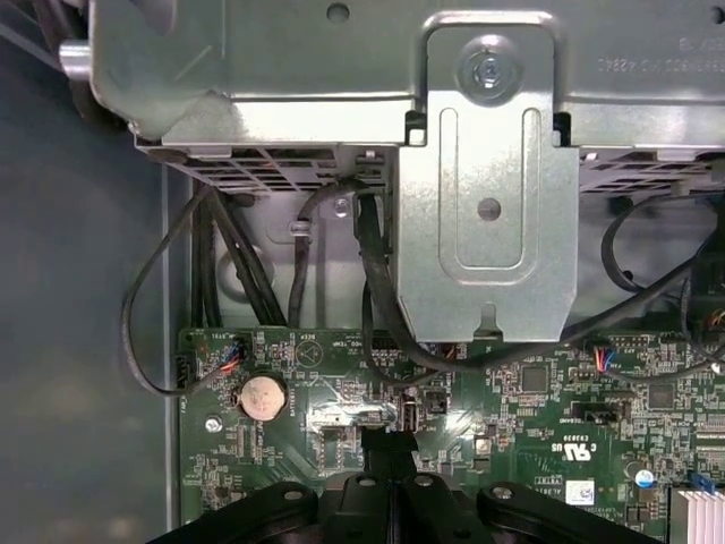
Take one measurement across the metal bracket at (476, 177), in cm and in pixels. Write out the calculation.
Real span ≈ 4.7 cm
Edges: (400, 177), (577, 177)
Span in pixels = 577 - 400 = 177 px
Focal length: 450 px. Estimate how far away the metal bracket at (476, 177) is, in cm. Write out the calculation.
Distance from the camera = focal length * real span / span in pixels = 450 * 4.7 / 177 = 11.9 cm
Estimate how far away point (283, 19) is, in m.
0.12
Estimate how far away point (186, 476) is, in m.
0.21
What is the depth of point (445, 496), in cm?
10.5
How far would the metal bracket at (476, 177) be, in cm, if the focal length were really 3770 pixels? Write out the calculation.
Distance from the camera = focal length * real span / span in pixels = 3770 * 4.7 / 177 = 100.1 cm
